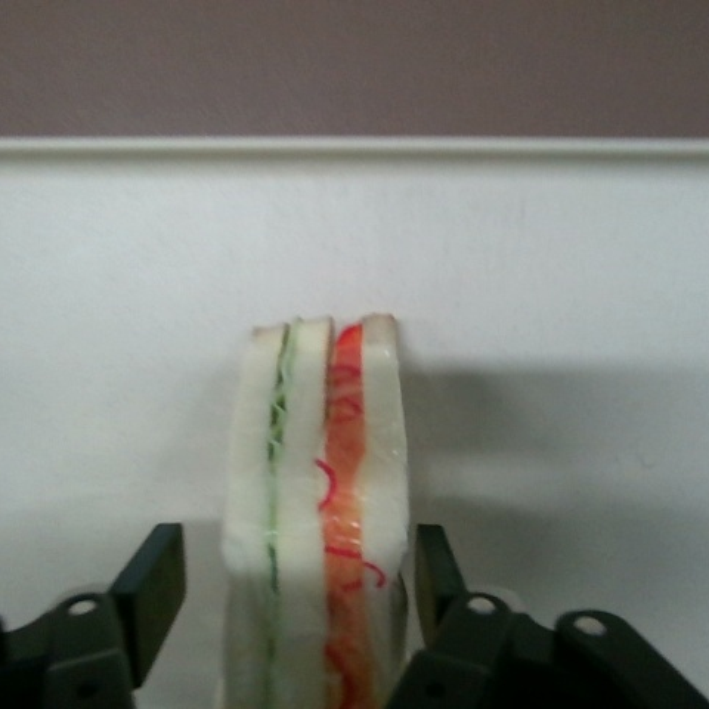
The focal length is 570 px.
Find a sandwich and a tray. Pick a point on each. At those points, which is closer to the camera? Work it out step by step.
Sandwich: at (316, 504), depth: about 14.2 cm
Tray: at (48, 294), depth: about 19.7 cm
Depths: 14.2 < 19.7
Closer: sandwich
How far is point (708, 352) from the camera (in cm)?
19.7
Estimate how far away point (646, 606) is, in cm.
20.8
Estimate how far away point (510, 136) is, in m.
0.190
